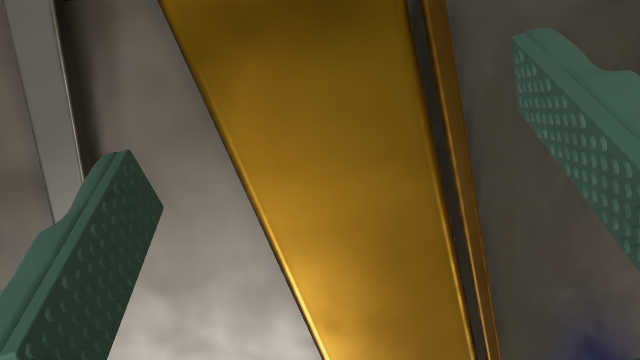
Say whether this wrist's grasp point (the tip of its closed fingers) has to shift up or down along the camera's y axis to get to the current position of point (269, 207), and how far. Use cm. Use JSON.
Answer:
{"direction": "down", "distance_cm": 2.4}

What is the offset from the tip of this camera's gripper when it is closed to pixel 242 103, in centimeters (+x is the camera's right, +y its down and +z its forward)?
(-2.5, -1.1, 2.2)

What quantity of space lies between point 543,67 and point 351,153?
0.076 meters

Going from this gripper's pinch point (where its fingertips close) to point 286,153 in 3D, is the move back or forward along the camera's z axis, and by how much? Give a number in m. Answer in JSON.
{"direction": "forward", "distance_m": 0.033}

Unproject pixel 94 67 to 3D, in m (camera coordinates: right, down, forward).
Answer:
(-0.080, -0.040, 0.189)

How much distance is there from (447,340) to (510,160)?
8.4 cm

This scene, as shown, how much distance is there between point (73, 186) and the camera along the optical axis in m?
0.203

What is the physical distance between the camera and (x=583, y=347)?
0.283 metres

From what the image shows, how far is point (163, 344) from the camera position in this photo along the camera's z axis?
0.272 m

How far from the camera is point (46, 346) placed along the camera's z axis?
0.319 ft

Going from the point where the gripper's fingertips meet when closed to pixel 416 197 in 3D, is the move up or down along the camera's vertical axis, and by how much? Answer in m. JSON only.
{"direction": "down", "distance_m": 0.020}

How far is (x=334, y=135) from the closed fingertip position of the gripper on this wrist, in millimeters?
30

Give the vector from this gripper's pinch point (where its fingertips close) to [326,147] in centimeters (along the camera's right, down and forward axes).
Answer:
(0.2, 0.3, 3.2)

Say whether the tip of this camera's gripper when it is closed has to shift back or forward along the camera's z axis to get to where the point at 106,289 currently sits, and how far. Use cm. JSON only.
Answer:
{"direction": "back", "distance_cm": 2.6}

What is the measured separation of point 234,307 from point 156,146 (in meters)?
0.094

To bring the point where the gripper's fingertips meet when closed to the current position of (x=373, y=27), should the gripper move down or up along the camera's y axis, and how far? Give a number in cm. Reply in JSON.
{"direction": "up", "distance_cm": 3.1}

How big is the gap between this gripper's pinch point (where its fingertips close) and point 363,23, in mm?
35

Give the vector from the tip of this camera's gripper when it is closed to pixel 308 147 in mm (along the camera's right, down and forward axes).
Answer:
(-4, 3, 32)

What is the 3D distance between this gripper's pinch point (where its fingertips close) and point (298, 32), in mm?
32

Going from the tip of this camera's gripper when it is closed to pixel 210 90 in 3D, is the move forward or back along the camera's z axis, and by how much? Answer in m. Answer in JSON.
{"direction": "forward", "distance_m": 0.019}
